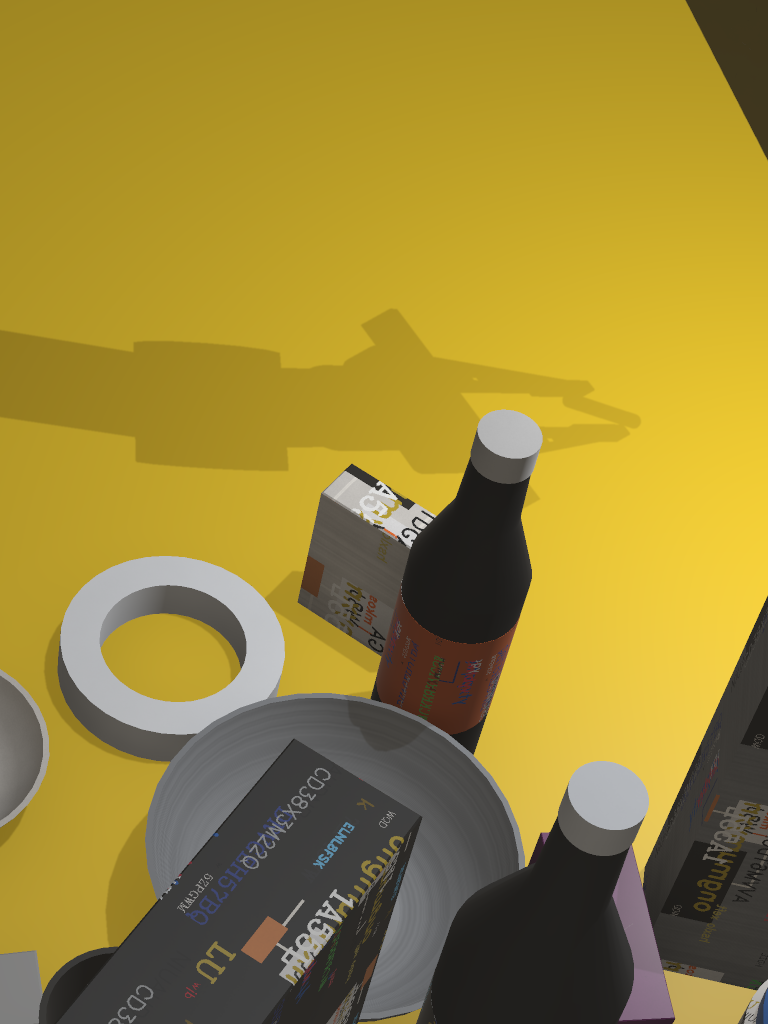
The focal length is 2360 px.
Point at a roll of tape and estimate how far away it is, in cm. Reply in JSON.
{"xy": [165, 594], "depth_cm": 124.6}
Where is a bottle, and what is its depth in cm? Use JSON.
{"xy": [464, 588], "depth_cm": 110.6}
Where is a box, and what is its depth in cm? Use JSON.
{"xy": [360, 555], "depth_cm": 122.2}
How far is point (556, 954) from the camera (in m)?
0.895
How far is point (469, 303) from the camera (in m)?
1.456
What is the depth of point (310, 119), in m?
1.547
